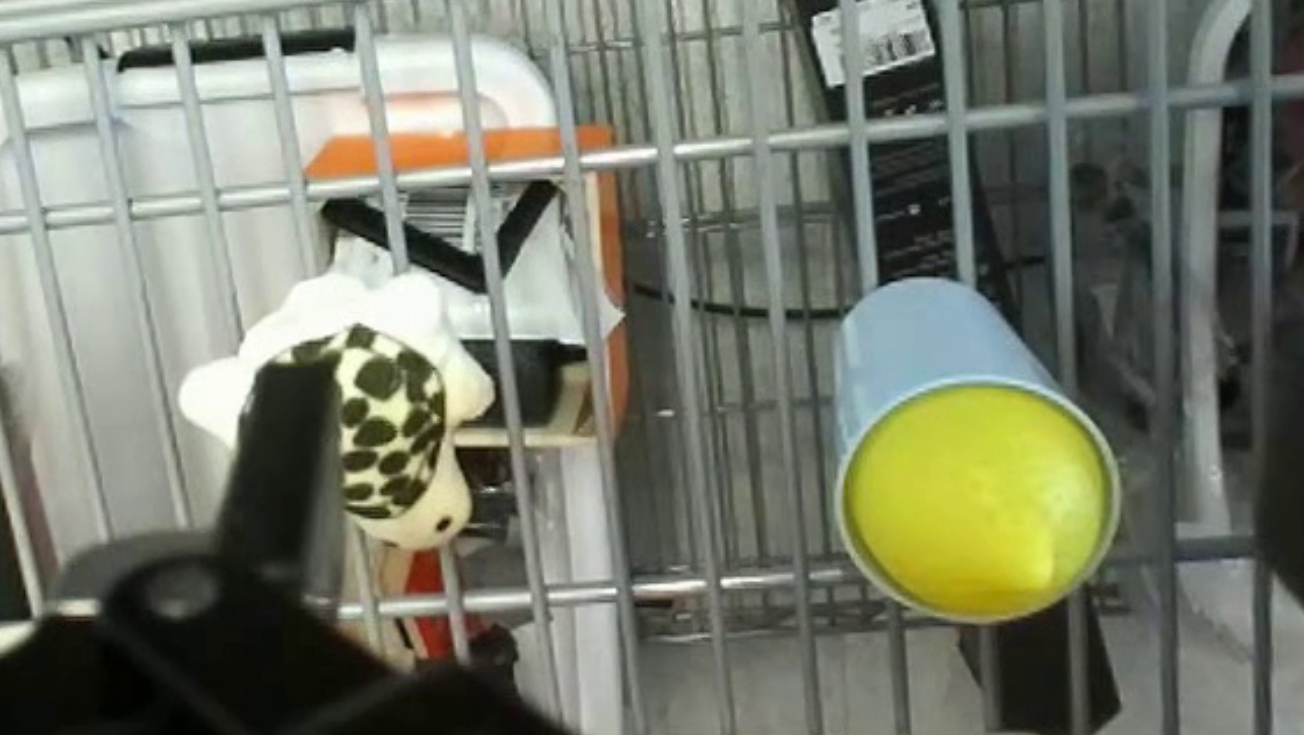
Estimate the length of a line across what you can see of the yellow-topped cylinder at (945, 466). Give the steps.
Physical size ≈ 4.7 cm
Edges: (846, 553), (1049, 376)
Size in pixels = √((1049 - 846)² + (553 - 376)²) = 269 px
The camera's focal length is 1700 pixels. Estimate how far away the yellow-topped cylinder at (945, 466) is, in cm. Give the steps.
Distance = focal length × physical size / size in pixels = 1700 × 4.7 / 269 = 29.7 cm
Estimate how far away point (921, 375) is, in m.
0.302
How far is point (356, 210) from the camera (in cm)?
75.8
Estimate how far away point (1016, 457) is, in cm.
29.0
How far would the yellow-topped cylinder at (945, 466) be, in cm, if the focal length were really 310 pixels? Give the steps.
Distance = focal length × physical size / size in pixels = 310 × 4.7 / 269 = 5.4 cm
